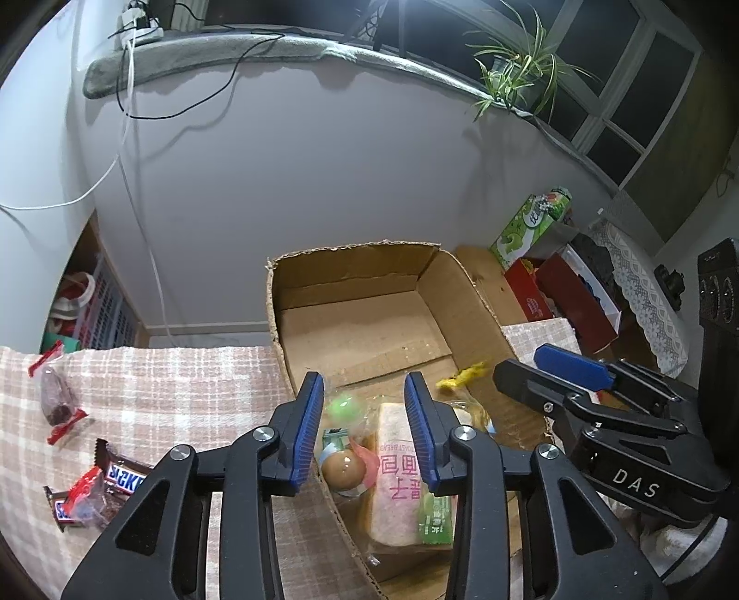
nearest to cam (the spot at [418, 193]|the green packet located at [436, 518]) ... The green packet located at [436, 518].
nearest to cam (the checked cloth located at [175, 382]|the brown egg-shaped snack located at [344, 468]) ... The brown egg-shaped snack.
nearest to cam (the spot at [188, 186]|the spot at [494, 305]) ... The spot at [188, 186].
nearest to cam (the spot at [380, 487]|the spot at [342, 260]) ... The spot at [380, 487].
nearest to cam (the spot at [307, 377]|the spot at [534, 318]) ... The spot at [307, 377].
